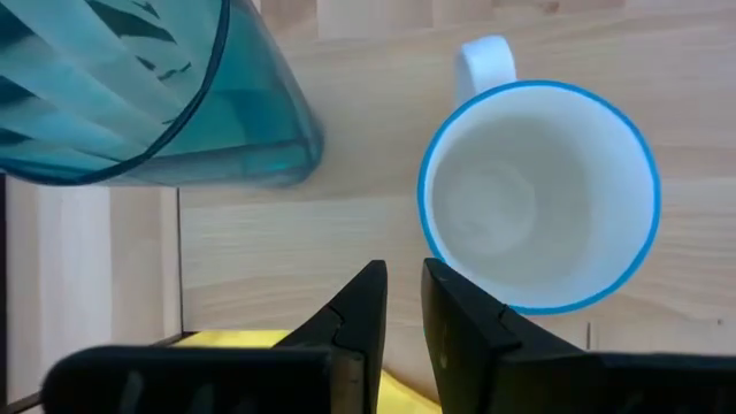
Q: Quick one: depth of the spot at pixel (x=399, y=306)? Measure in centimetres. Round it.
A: 25 centimetres
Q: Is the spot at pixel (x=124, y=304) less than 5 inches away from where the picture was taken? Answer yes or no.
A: no
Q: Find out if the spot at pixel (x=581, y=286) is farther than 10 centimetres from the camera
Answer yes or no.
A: yes
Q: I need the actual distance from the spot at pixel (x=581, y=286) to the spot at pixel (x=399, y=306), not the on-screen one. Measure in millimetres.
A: 128 millimetres
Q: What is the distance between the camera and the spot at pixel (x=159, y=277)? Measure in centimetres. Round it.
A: 31 centimetres
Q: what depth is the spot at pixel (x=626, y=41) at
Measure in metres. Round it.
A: 0.24 metres
